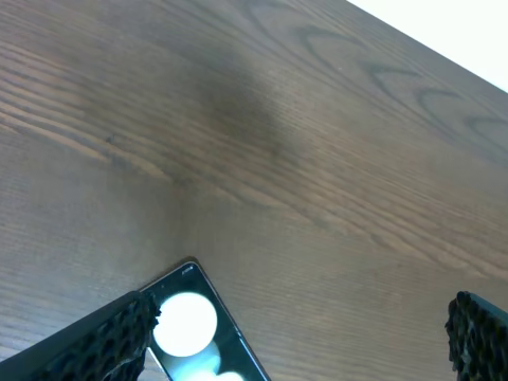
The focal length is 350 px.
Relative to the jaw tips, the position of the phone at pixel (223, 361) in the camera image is lower.
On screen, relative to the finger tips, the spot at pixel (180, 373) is lower.
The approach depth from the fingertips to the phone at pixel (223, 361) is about 15 cm.
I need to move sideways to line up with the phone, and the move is 7 cm left.
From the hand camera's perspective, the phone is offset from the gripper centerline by 21 cm down.
